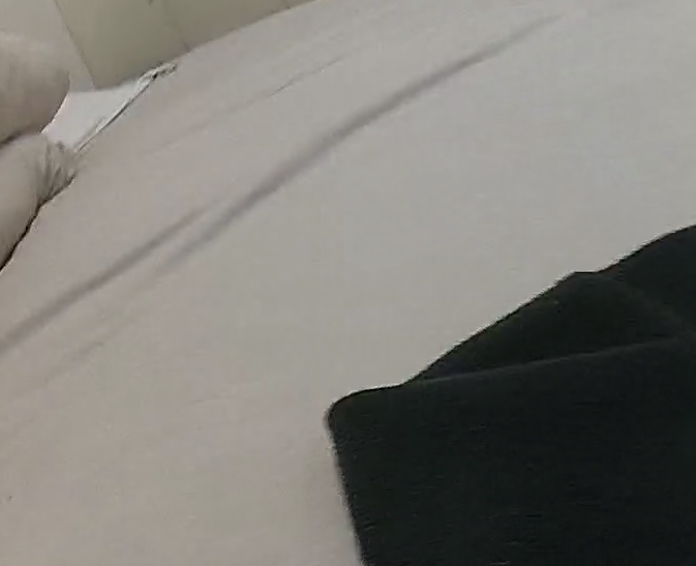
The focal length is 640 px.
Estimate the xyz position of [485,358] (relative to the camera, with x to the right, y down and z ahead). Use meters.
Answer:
(0.033, 0.018, 0.152)

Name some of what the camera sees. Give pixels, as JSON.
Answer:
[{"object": "bed", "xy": [303, 227]}]

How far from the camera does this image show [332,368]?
17.9 centimetres

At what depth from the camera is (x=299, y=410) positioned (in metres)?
0.171

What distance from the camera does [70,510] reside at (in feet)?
0.597

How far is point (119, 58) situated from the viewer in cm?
239.1

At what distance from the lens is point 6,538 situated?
188 mm

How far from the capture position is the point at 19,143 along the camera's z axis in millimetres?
608

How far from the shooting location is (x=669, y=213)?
18.2 cm

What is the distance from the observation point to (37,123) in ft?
2.180

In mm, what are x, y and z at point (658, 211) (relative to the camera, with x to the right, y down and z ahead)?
(95, -26, 185)
